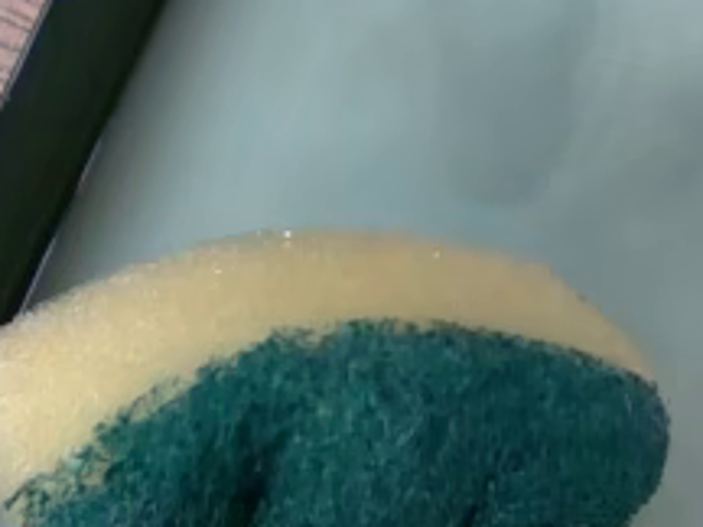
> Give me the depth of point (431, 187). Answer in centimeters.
Looks like 20.1 cm.
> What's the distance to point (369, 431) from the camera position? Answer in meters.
I'd estimate 0.075 m.
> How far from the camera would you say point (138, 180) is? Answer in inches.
7.7 in.
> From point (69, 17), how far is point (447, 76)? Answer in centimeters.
They're about 7.3 cm apart.
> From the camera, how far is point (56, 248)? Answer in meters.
About 0.193 m from the camera.
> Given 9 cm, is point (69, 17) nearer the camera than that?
No.
